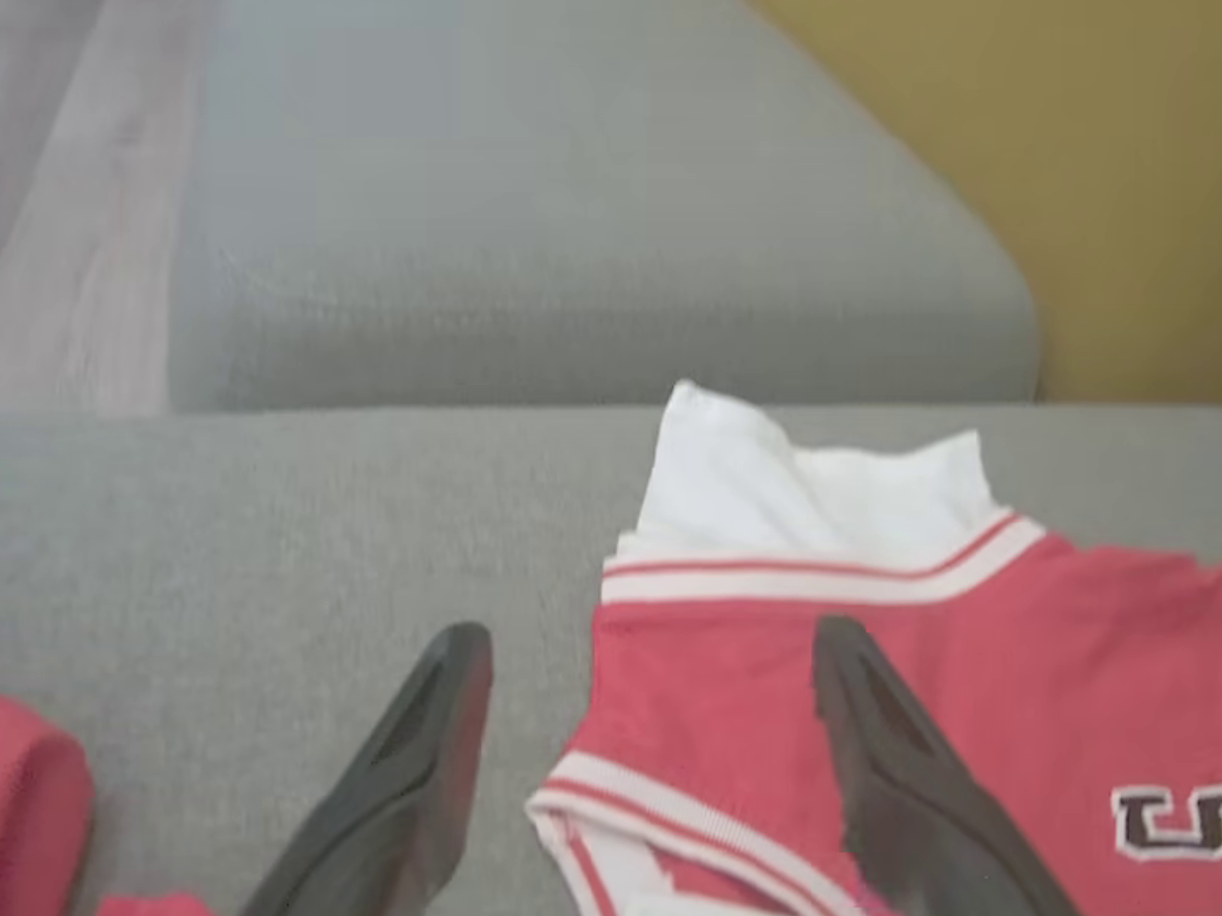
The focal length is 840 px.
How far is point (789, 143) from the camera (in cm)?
58.4
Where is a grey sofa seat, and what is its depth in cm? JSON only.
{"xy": [550, 198], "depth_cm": 47.7}
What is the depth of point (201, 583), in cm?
24.0
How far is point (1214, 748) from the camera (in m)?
0.25
